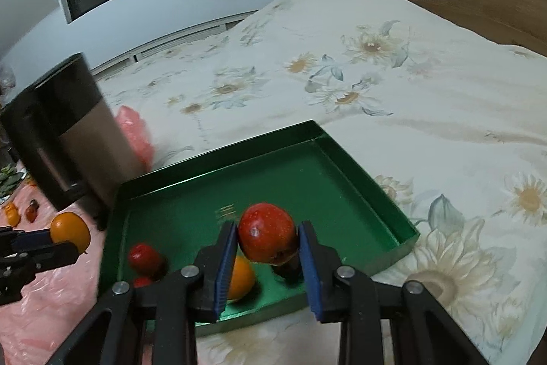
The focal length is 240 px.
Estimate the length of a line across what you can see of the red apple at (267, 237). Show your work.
True span ≈ 3.0 cm
Edge pixels: (267, 203), (267, 264)
Apparent span = 264 - 203 = 61 px
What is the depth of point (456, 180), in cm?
21.0
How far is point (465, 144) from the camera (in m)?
0.242
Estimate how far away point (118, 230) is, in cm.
24.5
